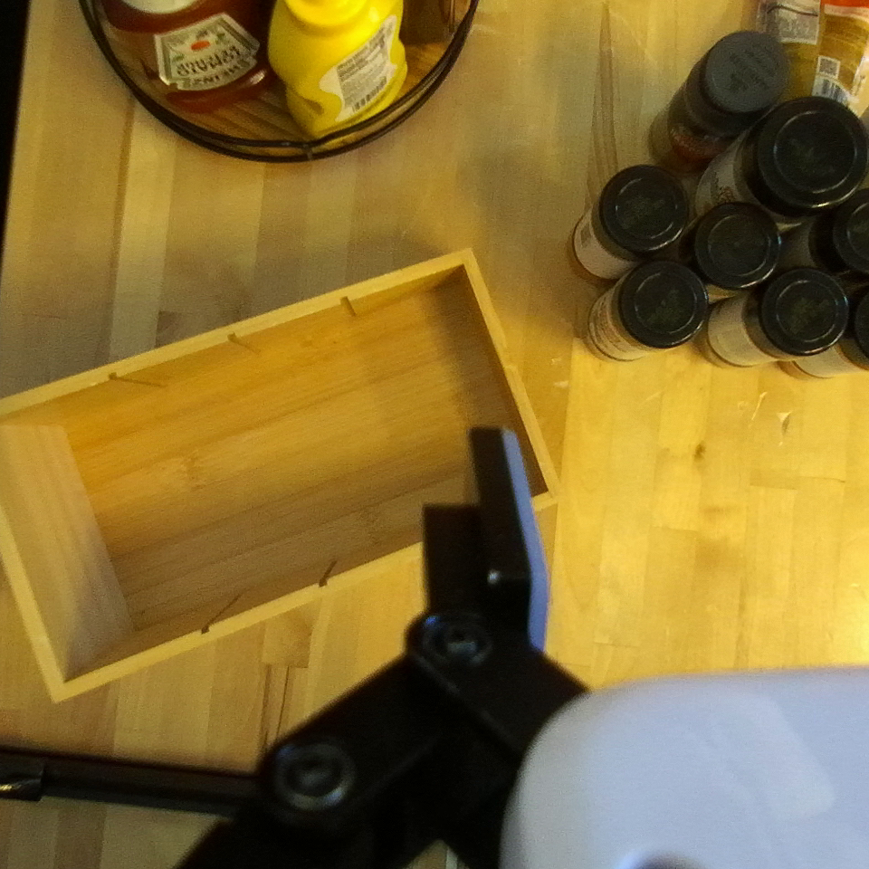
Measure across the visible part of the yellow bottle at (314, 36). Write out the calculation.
Physical span ~ 6.5 cm
Opposite edges: (267, 39), (398, 31)
Apparent span = sqrt((398 - 267)**2 + (39 - 31)**2) = 131 px
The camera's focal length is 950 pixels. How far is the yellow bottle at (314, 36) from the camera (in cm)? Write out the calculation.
Distance from the camera = focal length * physical span / apparent span = 950 * 6.5 / 131 = 47.1 cm
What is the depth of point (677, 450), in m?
0.57
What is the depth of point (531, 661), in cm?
10.2
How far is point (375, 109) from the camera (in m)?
0.54
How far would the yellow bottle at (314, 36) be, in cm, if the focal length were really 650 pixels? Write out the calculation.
Distance from the camera = focal length * physical span / apparent span = 650 * 6.5 / 131 = 32.3 cm
